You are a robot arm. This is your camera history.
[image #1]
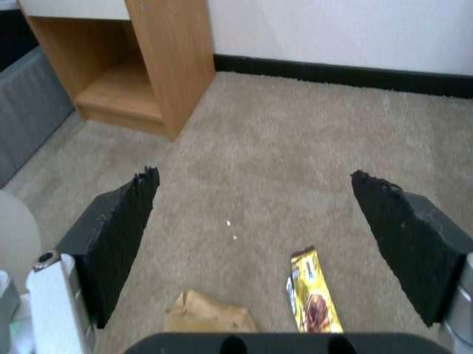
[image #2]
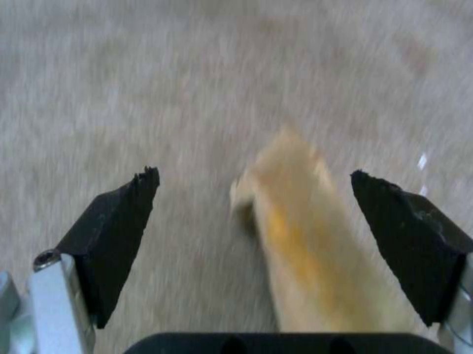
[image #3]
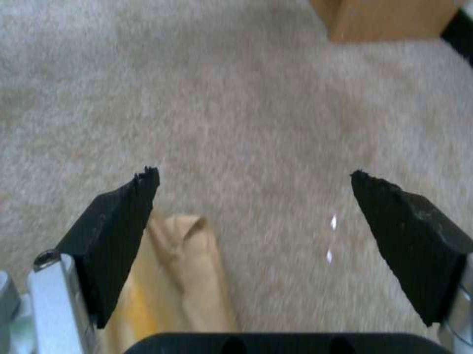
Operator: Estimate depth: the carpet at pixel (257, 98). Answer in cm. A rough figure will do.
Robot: 34 cm
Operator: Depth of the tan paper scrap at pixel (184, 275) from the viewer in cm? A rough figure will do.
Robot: 20 cm
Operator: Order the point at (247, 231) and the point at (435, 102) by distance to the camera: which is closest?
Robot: The point at (247, 231)
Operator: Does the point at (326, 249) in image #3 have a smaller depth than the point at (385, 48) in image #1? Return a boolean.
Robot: True
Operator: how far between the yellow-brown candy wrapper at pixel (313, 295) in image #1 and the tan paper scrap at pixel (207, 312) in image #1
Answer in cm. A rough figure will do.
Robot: 19 cm
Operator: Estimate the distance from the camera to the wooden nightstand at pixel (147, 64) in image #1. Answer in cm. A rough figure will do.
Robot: 60 cm
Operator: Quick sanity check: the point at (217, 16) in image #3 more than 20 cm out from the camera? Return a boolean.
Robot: True
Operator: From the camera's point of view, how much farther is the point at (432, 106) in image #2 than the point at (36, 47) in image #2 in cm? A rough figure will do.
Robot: 8 cm
